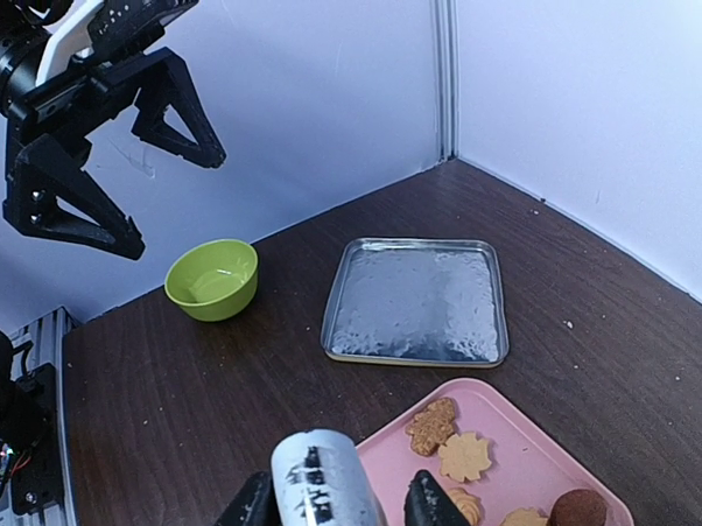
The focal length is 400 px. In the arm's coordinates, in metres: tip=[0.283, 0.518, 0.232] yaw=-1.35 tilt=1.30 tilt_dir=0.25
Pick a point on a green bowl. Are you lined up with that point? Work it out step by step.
Green bowl: pixel (210, 282)
Where the gripper would land, going straight down: (340, 489)
Offset right in the image ≈ -0.180 m
Offset up in the image ≈ 0.329 m
Image right, in the arm's axes = (cos(yaw), sin(yaw)) = (cos(-1.35), sin(-1.35)) = (0.219, -0.976)
Image up, in the arm's axes = (-sin(yaw), cos(yaw)) = (0.976, 0.219)
Move = offset right · image right + offset up · image up = -0.180 · (0.219, -0.976) + 0.329 · (0.976, 0.219) = (0.282, 0.248) m
Target = tip + move = (0.283, 0.518) + (0.282, 0.248) = (0.565, 0.766) m
Distance to move = √(0.282² + 0.248²) = 0.376 m
Lined up (within 0.02 m)? 0.376 ≥ 0.02, so no
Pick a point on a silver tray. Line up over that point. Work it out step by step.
Silver tray: pixel (413, 302)
Where the gripper would land, going straight down: (340, 489)
Offset right in the image ≈ 0.058 m
Offset up in the image ≈ 0.273 m
Image right, in the arm's axes = (cos(yaw), sin(yaw)) = (cos(-1.35), sin(-1.35)) = (0.219, -0.976)
Image up, in the arm's axes = (-sin(yaw), cos(yaw)) = (0.976, 0.219)
Move = offset right · image right + offset up · image up = 0.058 · (0.219, -0.976) + 0.273 · (0.976, 0.219) = (0.279, 0.003) m
Target = tip + move = (0.283, 0.518) + (0.279, 0.003) = (0.562, 0.521) m
Distance to move = √(0.279² + 0.003²) = 0.279 m
Already lined up (within 0.02 m)? 0.279 ≥ 0.02, so no
